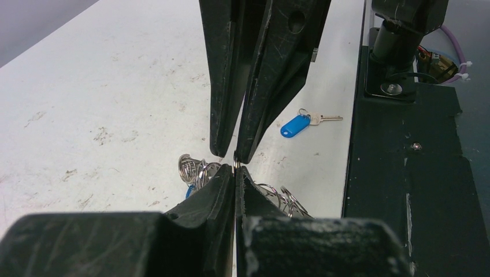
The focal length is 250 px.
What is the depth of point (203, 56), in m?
0.484
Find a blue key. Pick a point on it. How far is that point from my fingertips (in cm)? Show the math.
Where the fingertips would meet: pixel (235, 170), depth ≈ 14.9 cm
Blue key: pixel (294, 126), depth ≈ 35.1 cm
Ahead = object depth - fingertip depth = 35.1 - 14.9 = 20.2 cm
Right of the fingertips ≈ 7.7 cm
Down from the fingertips ≈ -3.8 cm
Straight-line distance = √(ahead² + right² + down²) = √(20.2² + 7.7² + (-3.8)²) = 21.9 cm
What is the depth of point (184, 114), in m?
0.390
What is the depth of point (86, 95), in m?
0.441
